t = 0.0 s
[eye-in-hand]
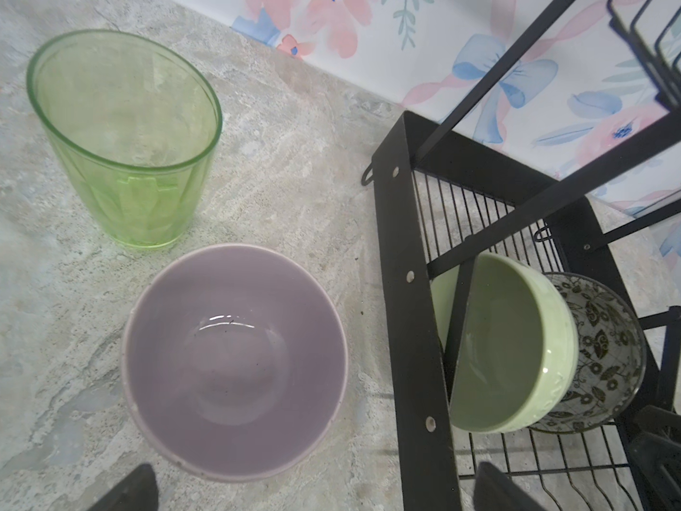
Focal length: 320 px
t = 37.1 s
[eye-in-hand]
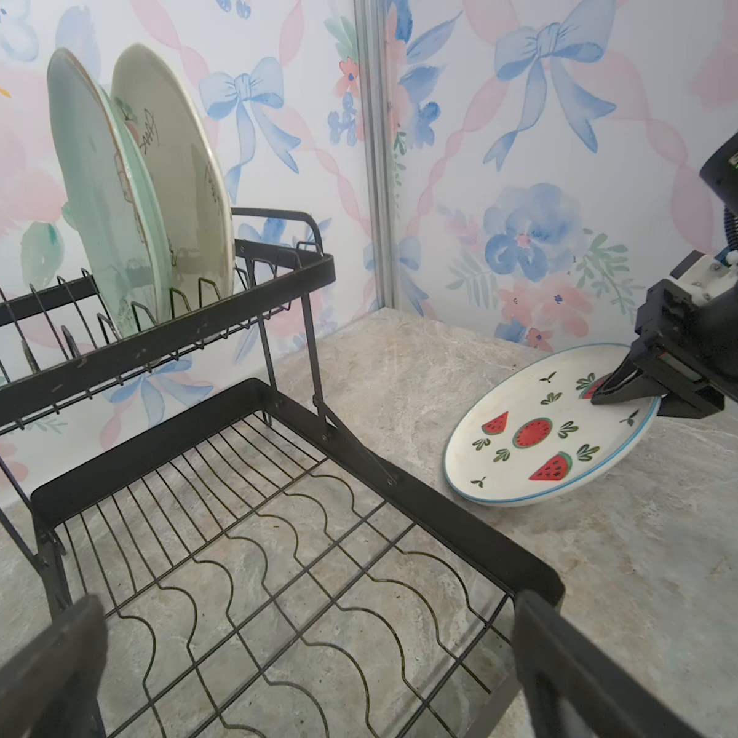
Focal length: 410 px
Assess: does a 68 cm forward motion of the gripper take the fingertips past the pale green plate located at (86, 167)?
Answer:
Yes.
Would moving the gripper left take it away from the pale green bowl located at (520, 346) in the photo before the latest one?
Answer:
Yes.
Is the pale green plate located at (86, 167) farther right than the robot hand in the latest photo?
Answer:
No.
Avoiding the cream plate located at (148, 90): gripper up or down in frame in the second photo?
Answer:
down
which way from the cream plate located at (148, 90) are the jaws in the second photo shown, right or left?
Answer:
right
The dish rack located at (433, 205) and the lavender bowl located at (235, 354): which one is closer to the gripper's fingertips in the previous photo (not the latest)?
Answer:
lavender bowl
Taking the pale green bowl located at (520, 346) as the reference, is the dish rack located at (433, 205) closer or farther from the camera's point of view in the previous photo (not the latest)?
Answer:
farther
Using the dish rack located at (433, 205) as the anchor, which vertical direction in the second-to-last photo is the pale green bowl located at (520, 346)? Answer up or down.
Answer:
down
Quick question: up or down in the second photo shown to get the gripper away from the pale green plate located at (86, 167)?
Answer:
down
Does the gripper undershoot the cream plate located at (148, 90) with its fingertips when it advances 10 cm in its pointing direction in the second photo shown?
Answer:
Yes.
